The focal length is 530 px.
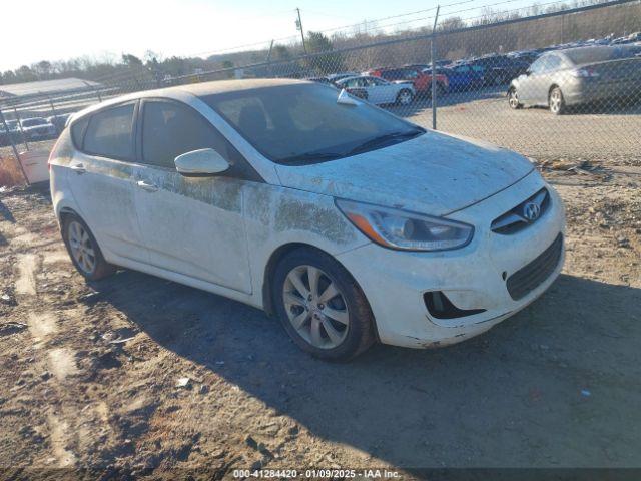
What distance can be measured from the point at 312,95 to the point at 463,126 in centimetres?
942

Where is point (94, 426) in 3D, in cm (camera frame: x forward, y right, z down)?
(305, -131, 108)

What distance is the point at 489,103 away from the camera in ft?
57.1

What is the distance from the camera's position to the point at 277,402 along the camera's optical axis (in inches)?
120

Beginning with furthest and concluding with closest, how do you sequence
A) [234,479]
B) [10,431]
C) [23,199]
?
[23,199]
[10,431]
[234,479]

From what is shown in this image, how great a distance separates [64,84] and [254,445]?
4584 cm

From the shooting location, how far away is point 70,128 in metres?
5.13

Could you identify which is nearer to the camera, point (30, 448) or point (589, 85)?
point (30, 448)

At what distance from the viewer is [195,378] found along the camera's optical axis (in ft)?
11.1

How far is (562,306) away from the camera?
3.62 m

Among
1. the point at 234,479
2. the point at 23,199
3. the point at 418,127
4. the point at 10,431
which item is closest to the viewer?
the point at 234,479

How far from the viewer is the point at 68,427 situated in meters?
3.09

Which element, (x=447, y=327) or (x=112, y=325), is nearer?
(x=447, y=327)

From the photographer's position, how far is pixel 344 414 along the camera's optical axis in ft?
9.37

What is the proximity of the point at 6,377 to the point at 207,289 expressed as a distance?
5.01ft

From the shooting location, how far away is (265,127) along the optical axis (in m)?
3.68

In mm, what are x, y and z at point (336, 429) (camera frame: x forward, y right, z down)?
(2752, 81, 984)

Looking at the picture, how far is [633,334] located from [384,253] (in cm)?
171

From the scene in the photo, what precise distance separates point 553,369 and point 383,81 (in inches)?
688

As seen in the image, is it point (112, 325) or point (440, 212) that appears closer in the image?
point (440, 212)

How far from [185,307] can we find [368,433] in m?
2.26

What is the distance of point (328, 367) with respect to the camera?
3293 mm

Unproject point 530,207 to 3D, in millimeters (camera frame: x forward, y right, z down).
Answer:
(3111, 1237, -192)
